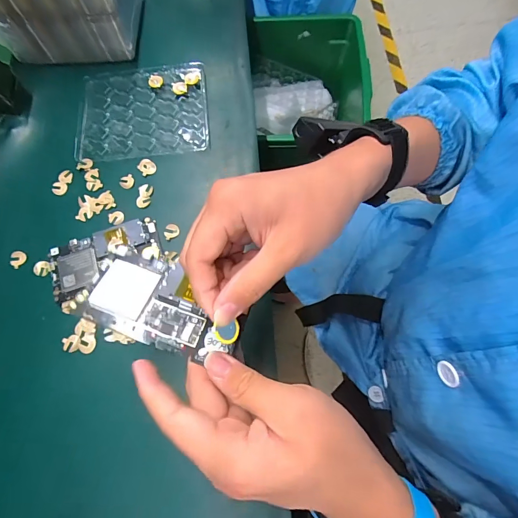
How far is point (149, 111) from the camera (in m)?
0.469
